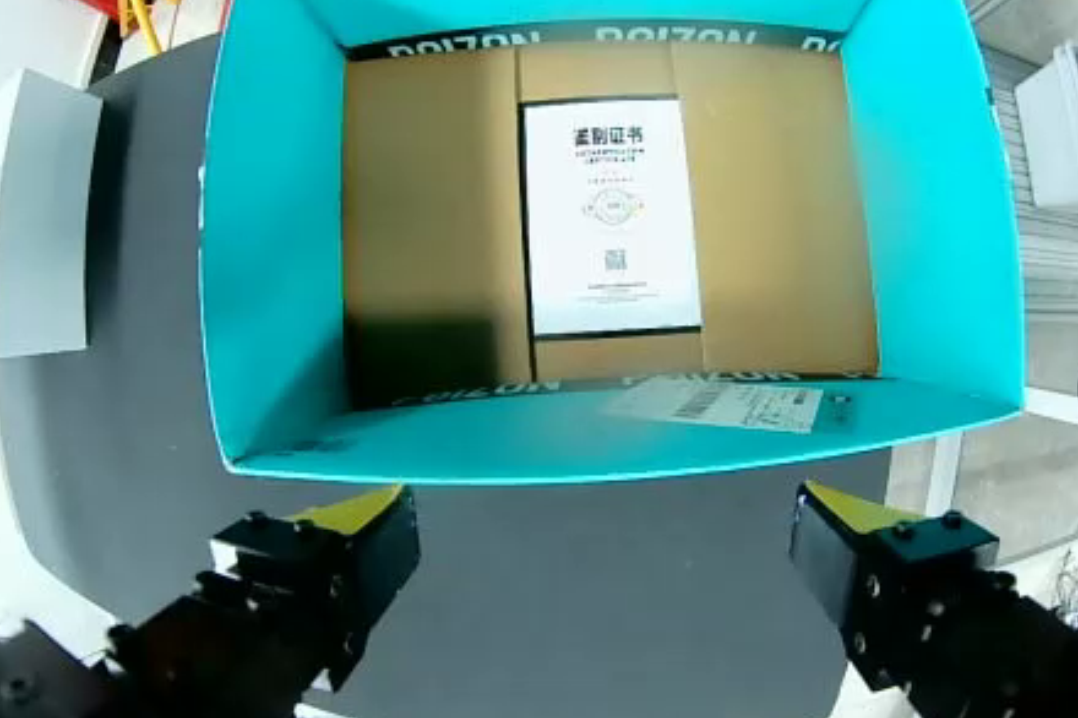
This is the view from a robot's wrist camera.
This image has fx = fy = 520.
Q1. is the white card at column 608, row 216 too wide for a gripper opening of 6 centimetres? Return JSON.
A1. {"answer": true}

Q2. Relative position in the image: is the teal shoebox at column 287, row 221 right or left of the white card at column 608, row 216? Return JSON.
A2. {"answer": "left"}

